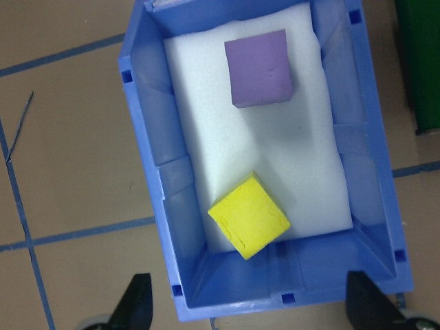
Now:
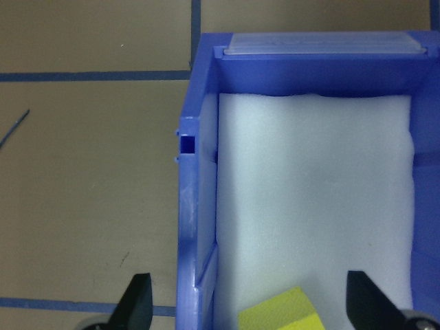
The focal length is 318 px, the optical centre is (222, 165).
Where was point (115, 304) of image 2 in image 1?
[133, 220]
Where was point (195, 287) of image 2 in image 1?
[155, 167]
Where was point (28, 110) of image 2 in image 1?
[32, 91]
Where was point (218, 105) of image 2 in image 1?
[164, 49]
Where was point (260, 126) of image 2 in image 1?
[198, 58]
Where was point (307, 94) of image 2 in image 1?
[229, 22]
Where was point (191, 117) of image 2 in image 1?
[126, 57]
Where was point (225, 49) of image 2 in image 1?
[153, 3]
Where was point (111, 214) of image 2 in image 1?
[112, 155]
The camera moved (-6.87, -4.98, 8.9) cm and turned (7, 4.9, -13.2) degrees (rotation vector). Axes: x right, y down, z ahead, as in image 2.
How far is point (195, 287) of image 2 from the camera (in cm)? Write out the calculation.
Same point in image 1: (155, 167)
Lens distortion: small
With the camera's turn undone = (155, 167) rotated by (-7, -4.9, 13.2) degrees = (123, 187)
Parallax in y = 187 − 287 = -100 px
Pixels from centre = 187 − 165 = 22 px
Depth = (focal length × move down − pixels from centre × move ahead) / parallax = (318 × (-4.98) − 22 × 8.9) / (-100) = (-1583.64 − 195.8) / (-100) = -1779.44 / (-100) = 17.8 cm
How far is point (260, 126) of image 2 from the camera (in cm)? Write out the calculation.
Same point in image 1: (198, 58)
Lens distortion: small
With the camera's turn undone = (198, 58) rotated by (-7, -4.9, 13.2) degrees = (192, 93)
Parallax in x = 192 − 260 = -68 px
Pixels from centre = 192 − 222 = -30 px
Depth = (focal length × move right − pixels from centre × move ahead) / parallax = (318 × (-6.87) − (-30) × 8.9) / (-68) = (-2184.66 − (-267)) / (-68) = -1917.66 / (-68) = 28.2 cm
